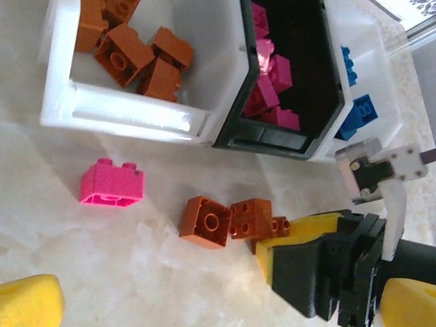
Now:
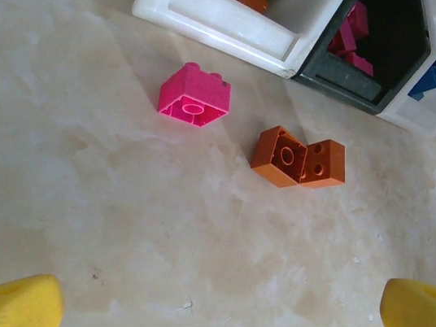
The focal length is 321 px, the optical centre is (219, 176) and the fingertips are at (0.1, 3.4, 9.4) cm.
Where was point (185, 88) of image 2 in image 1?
[95, 186]
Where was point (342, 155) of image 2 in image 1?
[268, 211]
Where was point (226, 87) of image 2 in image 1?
[139, 176]
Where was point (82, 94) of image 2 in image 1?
out of view
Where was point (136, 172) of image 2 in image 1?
[60, 265]
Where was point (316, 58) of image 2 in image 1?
[232, 127]
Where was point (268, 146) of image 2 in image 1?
[191, 216]
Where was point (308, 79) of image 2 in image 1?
[228, 145]
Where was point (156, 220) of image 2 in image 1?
[84, 306]
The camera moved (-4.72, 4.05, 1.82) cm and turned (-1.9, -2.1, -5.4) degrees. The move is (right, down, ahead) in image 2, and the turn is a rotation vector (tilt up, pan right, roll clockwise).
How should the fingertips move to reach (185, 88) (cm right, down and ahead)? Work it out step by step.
Match in image 1: (95, 186)
Lens distortion: small
With the camera's turn undone = (95, 186) rotated by (1.9, 2.1, 5.4) degrees = (108, 164)
Parallax in x = 108 - 185 = -77 px
Pixels from centre = 108 - 219 = -111 px
Depth = (focal length * move right - pixels from centre * move ahead) / parallax = (321 * (-4.72) - (-111) * 1.82) / (-77) = (-1515.12 - (-202.02)) / (-77) = -1313.1 / (-77) = 17.1 cm
Right of the camera = (x - centre x) * depth / focal length = (185 - 219) * 17.1 / 321 = -1.8 cm
Down from the camera = (y - centre y) * depth / focal length = (88 - 176) * 17.1 / 321 = -4.7 cm
Offset = (right, down, depth) - fingertips = (-1.8, -4.7, 17.1) - (0.1, 3.4, 9.4) = (-1.9, -8.1, 7.7) cm
Would the fingertips close on that exact spot? no
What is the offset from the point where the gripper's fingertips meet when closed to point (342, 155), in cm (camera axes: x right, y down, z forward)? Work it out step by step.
Match in image 1: (268, 211)
Lens distortion: small
With the camera's turn undone = (268, 211) rotated by (1.9, 2.1, 5.4) degrees = (277, 205)
Parallax in x = 277 - 342 = -65 px
Pixels from centre = 277 - 219 = 58 px
Depth = (focal length * move right - pixels from centre * move ahead) / parallax = (321 * (-4.72) - 58 * 1.82) / (-65) = (-1515.12 - 105.56) / (-65) = -1620.68 / (-65) = 24.9 cm
Right of the camera = (x - centre x) * depth / focal length = (342 - 219) * 24.9 / 321 = 9.5 cm
Down from the camera = (y - centre y) * depth / focal length = (155 - 176) * 24.9 / 321 = -1.6 cm
Offset = (right, down, depth) - fingertips = (9.5, -1.6, 24.9) - (0.1, 3.4, 9.4) = (9.4, -5.0, 15.5) cm
Would the fingertips close on that exact spot? no
